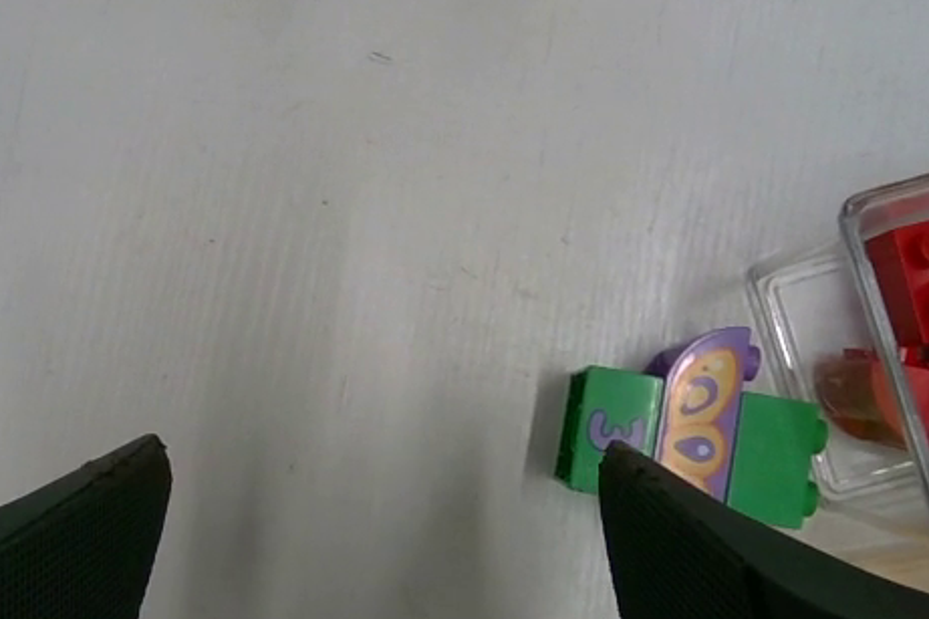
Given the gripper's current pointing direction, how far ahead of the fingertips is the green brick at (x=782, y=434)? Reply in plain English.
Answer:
The forward distance from the fingertips along the gripper's pointing direction to the green brick at (x=782, y=434) is 2.9 centimeters.
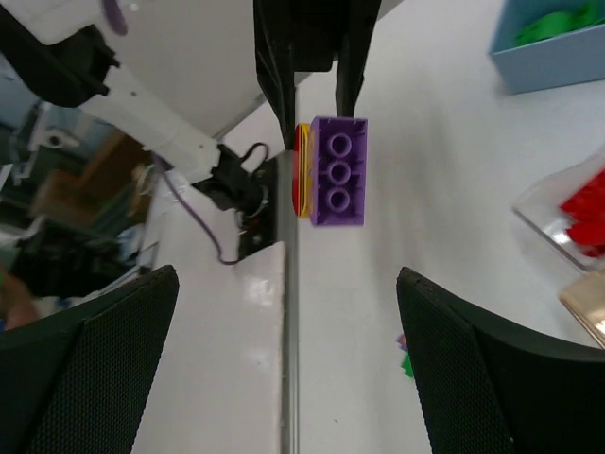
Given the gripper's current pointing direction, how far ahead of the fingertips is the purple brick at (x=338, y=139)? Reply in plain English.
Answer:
The forward distance from the fingertips along the gripper's pointing direction to the purple brick at (x=338, y=139) is 10.0 centimeters.
